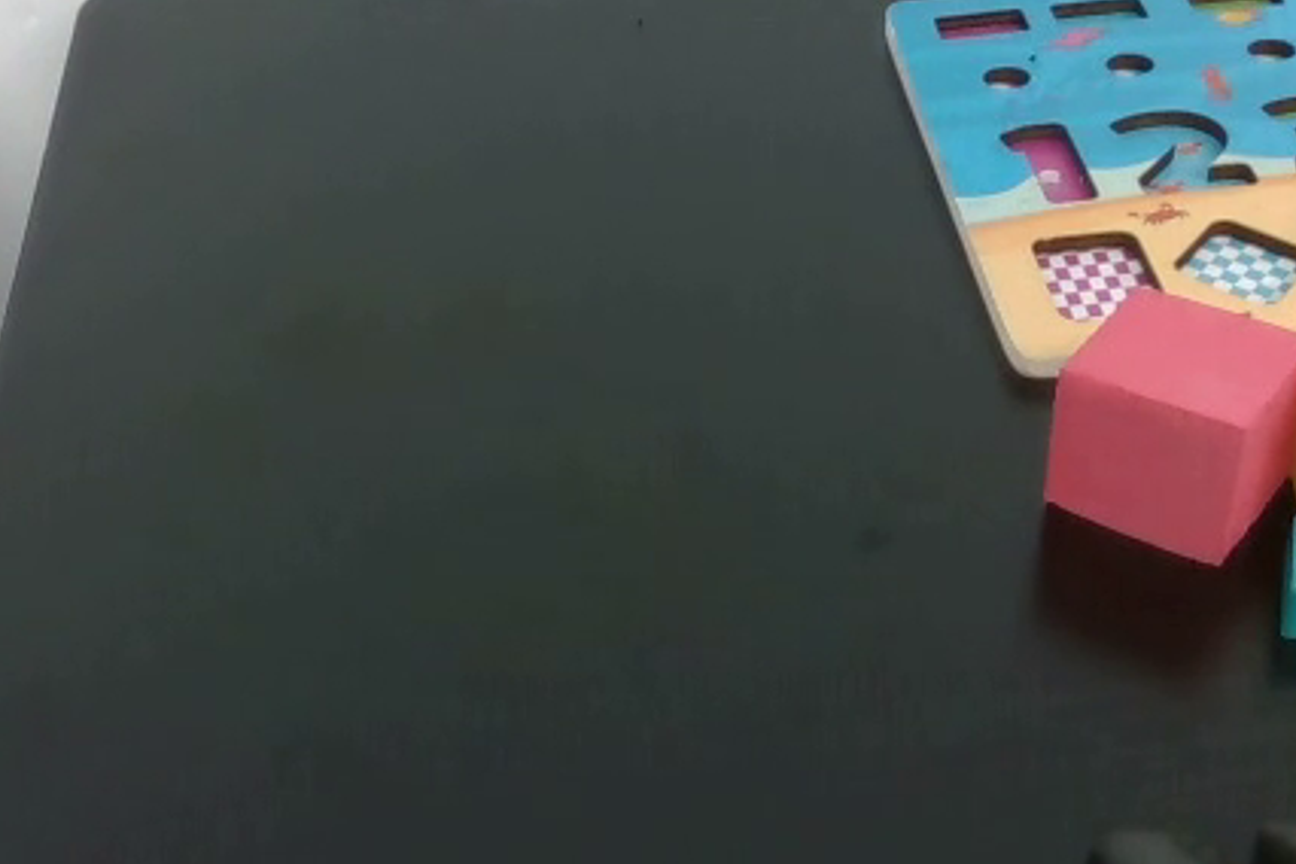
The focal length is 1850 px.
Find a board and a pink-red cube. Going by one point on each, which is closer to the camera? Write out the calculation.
Board: at (1172, 129), depth ≈ 50.7 cm
Pink-red cube: at (1172, 439), depth ≈ 37.1 cm
Compare the depths: 37.1 < 50.7
Closer: pink-red cube
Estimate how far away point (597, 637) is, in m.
0.375
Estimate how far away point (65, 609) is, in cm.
39.3
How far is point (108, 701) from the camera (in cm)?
37.1
